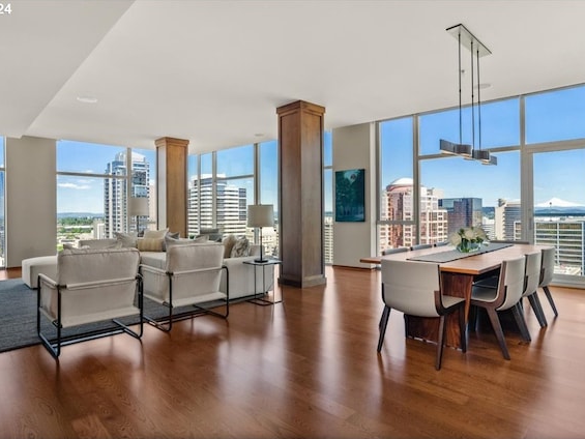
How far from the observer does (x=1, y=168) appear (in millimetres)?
8248

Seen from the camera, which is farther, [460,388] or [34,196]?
[34,196]

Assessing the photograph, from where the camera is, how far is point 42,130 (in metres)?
7.97

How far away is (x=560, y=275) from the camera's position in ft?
18.8

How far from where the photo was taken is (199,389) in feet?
8.00

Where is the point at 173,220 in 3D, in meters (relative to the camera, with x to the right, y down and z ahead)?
(-2.95, 0.01, 9.41)

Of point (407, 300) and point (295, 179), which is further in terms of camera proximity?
point (295, 179)

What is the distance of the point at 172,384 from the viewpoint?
8.25 feet

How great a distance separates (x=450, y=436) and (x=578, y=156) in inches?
212

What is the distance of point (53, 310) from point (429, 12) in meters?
4.12

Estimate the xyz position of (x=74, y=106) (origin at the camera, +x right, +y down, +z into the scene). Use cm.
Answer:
(-355, -184, 617)

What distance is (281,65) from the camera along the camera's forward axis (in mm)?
4517

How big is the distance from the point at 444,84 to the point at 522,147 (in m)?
1.84

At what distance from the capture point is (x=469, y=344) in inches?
128

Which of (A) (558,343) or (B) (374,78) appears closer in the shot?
(A) (558,343)

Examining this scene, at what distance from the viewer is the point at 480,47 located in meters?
3.98

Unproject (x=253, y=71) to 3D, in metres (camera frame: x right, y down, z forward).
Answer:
(-0.49, -1.84, 4.72)

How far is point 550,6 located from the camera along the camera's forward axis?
10.7 feet

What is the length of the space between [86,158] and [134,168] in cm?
116

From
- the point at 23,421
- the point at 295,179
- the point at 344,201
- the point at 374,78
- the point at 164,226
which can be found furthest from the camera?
the point at 164,226

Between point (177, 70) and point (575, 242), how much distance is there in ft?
20.0

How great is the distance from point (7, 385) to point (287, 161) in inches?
177

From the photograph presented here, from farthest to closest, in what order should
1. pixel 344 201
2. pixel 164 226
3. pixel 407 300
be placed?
pixel 164 226 > pixel 344 201 > pixel 407 300
